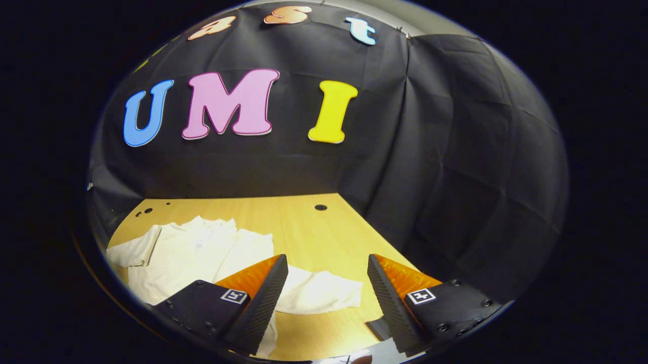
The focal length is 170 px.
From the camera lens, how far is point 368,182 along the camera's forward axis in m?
0.89

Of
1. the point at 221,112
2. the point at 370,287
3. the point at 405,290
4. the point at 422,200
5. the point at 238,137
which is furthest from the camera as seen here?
the point at 422,200

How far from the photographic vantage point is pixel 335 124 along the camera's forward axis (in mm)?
657

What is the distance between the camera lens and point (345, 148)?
0.74 m

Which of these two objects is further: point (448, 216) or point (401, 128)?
point (401, 128)

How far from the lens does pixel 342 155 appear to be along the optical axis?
2.496 feet

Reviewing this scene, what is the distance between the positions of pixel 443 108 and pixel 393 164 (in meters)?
0.45

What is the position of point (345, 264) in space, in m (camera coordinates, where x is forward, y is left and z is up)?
(0.363, -0.053, -0.225)

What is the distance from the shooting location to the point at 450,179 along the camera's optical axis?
0.56m

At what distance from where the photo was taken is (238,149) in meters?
0.55

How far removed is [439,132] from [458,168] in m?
0.22

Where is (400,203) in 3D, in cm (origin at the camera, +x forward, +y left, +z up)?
(77.8, -39.5, -10.3)

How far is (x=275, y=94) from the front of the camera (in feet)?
1.59

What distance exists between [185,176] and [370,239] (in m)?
0.78

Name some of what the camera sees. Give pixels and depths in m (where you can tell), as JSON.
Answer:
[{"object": "garment", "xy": [192, 247]}, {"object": "sleeve", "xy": [319, 293], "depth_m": 0.268}]

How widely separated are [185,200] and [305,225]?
0.58 m

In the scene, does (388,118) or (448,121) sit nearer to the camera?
(448,121)

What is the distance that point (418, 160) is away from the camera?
696mm
